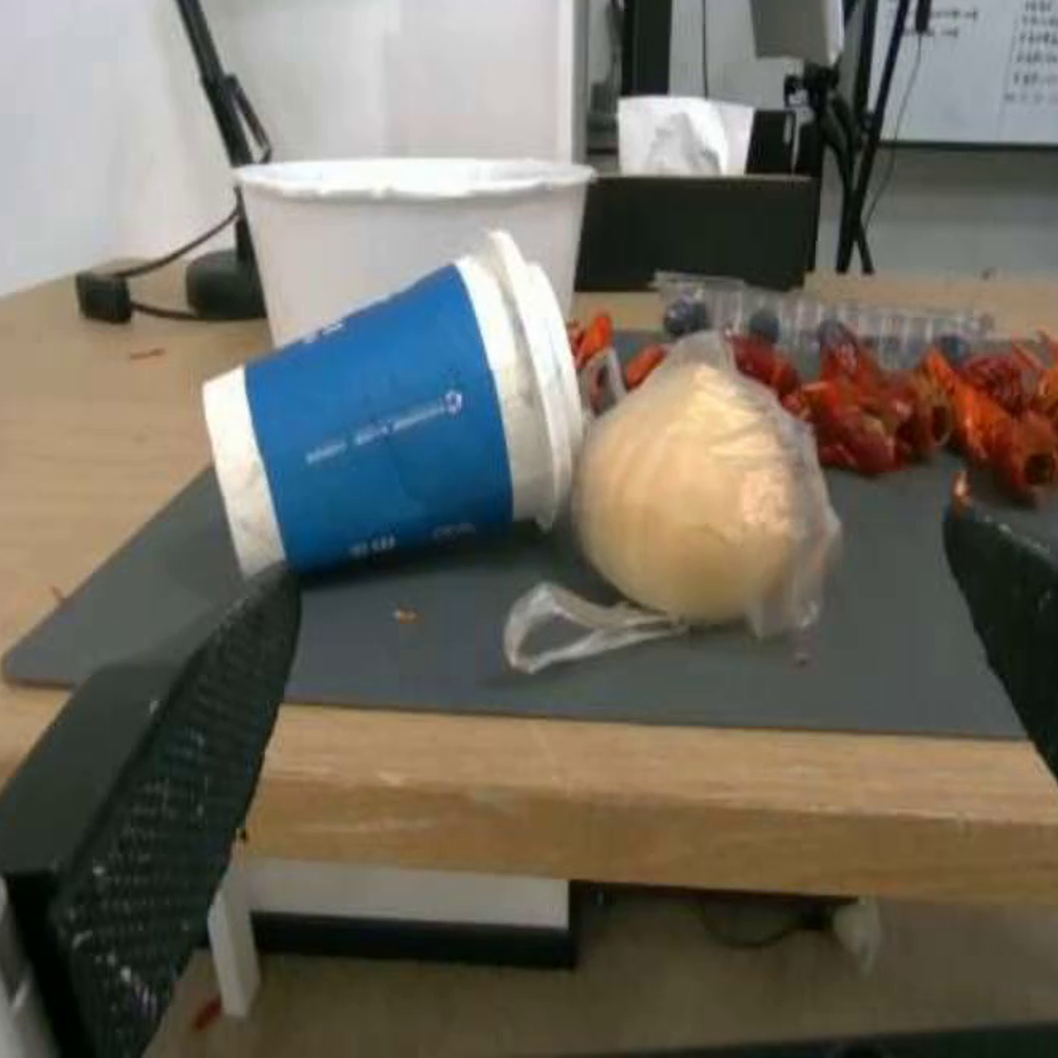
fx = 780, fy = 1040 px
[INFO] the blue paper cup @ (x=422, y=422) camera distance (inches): 10.5
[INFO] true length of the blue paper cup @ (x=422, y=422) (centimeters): 12.5
